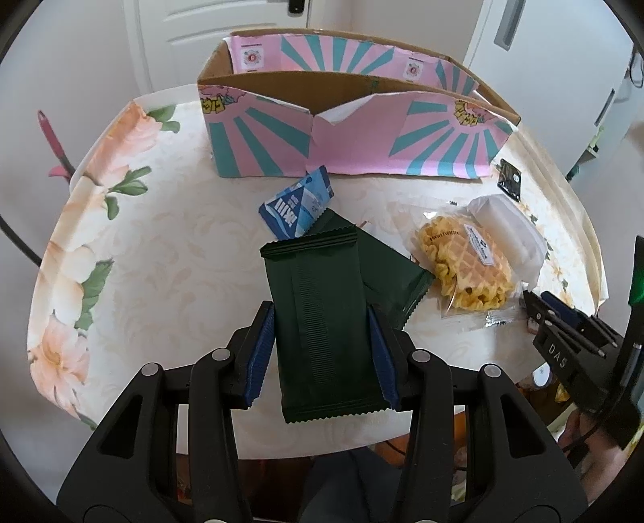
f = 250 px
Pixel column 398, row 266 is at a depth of 16.7 centimeters.
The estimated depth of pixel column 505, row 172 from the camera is 27.2 centimeters.
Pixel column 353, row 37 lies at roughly 23.3 centimeters from the camera.
